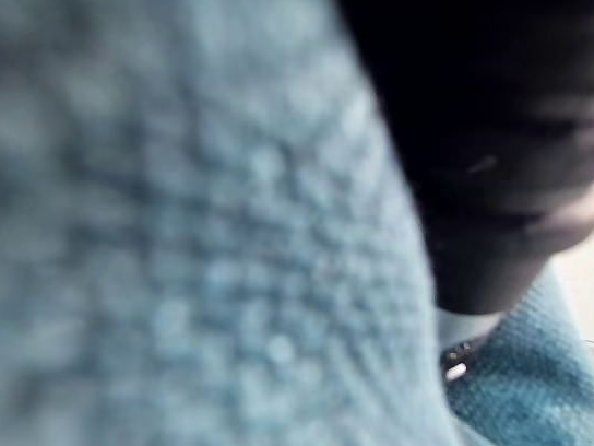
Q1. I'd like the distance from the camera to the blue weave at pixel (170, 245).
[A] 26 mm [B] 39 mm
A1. B

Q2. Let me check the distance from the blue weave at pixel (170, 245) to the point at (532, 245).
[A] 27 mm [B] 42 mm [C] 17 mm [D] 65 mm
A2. D

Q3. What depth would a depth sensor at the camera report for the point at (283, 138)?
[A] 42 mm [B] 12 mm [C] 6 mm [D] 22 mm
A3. A

